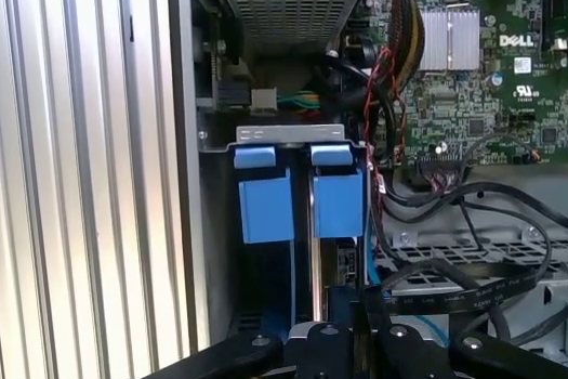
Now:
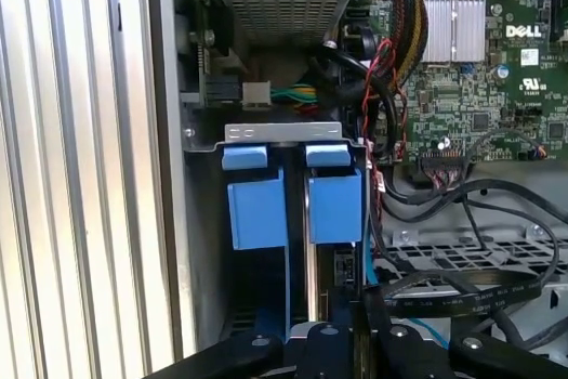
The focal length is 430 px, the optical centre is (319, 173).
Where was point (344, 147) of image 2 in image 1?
[346, 148]
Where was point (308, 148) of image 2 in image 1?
[313, 148]
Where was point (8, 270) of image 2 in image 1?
[21, 270]
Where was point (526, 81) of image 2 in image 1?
[519, 88]
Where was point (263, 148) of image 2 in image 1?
[271, 149]
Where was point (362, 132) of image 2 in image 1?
[364, 135]
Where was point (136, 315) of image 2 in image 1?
[145, 315]
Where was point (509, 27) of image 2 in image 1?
[502, 37]
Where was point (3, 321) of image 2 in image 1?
[16, 320]
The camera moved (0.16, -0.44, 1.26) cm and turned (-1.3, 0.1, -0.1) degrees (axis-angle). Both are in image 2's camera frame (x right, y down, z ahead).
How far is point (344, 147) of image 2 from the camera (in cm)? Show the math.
Match in image 1: (346, 148)
Lens distortion: small
Without the rotation = (346, 148) rotated by (1.3, -0.1, 0.1) degrees = (345, 138)
Disparity in y = 138 - 147 = -9 px, too small to triangulate
Depth ≈ 16.2 cm
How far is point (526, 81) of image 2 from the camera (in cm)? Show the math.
Match in image 1: (519, 88)
Lens distortion: small
Without the rotation = (519, 88) rotated by (1.3, -0.1, 0.1) degrees = (519, 78)
Disparity in x = 519 - 526 = -7 px, too small to triangulate
Depth ≈ 30.7 cm
